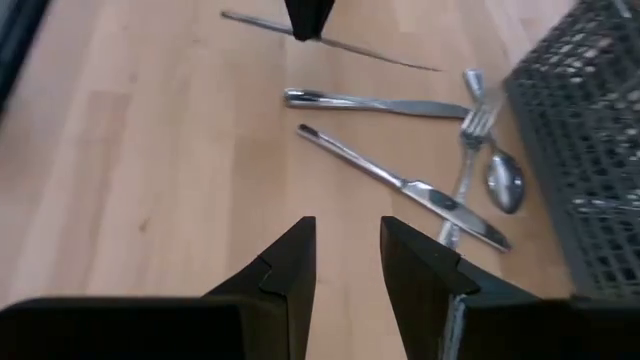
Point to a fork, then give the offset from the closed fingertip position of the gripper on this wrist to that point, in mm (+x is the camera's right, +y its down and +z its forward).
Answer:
(471, 127), offset (154, -73, 241)

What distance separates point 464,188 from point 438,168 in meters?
0.031

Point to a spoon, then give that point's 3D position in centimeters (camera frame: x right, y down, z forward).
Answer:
[503, 182], at (18.4, 0.5, 32.2)

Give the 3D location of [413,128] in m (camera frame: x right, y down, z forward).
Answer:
(0.098, -0.051, 0.338)

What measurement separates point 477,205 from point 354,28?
24.5 centimetres

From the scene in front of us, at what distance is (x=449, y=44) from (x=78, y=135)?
0.413m

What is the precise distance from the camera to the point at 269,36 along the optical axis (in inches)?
14.03

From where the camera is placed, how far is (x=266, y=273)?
6.7cm

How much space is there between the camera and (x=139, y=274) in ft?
0.774

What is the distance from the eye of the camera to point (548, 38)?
333 mm

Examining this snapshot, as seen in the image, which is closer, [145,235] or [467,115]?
[145,235]

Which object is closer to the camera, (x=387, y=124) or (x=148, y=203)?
(x=148, y=203)

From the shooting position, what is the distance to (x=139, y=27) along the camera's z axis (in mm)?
331

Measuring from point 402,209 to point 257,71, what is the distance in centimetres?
20.0

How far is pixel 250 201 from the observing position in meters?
0.274

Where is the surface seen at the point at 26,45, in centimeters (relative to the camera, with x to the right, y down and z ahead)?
(-27.3, -12.3, 30.0)

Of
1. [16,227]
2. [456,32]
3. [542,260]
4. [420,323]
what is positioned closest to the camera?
[420,323]

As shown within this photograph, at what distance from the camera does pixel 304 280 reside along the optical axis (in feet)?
0.258

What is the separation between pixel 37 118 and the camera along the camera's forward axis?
0.892 feet
